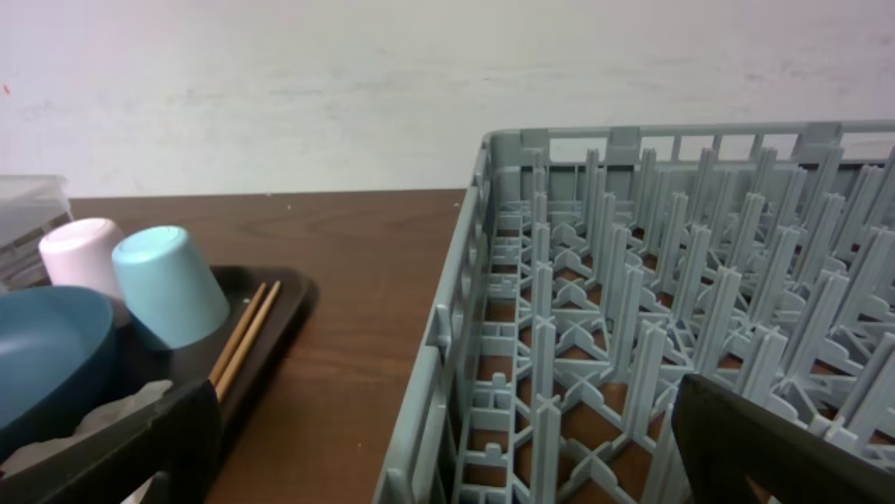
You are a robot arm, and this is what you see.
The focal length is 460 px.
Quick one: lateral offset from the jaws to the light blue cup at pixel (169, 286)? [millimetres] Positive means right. -215
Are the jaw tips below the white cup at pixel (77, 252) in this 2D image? yes
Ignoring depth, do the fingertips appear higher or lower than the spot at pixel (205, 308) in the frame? lower
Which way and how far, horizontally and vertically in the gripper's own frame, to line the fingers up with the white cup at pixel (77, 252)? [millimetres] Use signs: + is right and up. -298, -82
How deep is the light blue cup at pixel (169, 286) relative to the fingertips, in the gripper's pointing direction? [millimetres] 234
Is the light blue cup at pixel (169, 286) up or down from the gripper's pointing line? down
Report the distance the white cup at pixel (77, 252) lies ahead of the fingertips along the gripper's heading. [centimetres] 25.6
